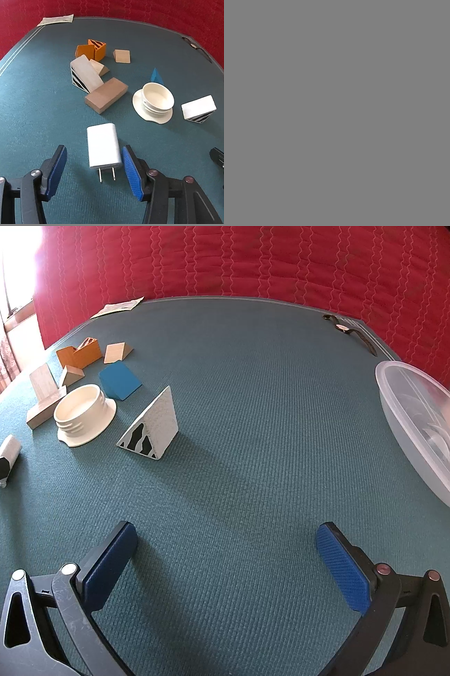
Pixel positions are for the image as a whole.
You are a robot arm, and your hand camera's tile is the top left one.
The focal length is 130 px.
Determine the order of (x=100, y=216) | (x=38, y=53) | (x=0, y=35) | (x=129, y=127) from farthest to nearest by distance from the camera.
(x=0, y=35) > (x=38, y=53) > (x=129, y=127) > (x=100, y=216)

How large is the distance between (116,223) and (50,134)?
0.407 ft

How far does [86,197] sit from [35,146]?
80 mm

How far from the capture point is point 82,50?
0.200 meters

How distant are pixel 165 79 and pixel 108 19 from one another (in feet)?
1.325

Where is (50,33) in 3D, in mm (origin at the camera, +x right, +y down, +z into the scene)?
(-179, -244, 311)

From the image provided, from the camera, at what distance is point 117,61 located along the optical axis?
0.239 m

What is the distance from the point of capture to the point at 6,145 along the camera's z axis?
11.6cm

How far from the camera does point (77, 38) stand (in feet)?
0.953

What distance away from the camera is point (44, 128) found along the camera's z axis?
0.140 meters

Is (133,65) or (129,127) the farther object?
(133,65)

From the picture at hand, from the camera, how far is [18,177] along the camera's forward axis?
10.0 cm

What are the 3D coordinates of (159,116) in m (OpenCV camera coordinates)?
(0.066, 0.005, 0.170)

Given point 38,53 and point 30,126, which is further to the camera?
point 38,53

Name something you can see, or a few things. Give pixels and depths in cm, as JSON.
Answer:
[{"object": "white USB charger", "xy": [103, 146], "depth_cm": 10.7}, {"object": "paper", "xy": [57, 19], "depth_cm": 38.5}, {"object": "teal table mat", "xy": [21, 114], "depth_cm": 14.6}, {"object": "tan brick", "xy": [106, 95], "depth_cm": 17.0}, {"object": "white threaded cap", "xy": [156, 101], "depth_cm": 17.6}]

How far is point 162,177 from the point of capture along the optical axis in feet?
0.222

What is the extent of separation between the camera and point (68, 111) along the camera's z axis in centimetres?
15.9

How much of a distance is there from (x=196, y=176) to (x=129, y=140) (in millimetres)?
109
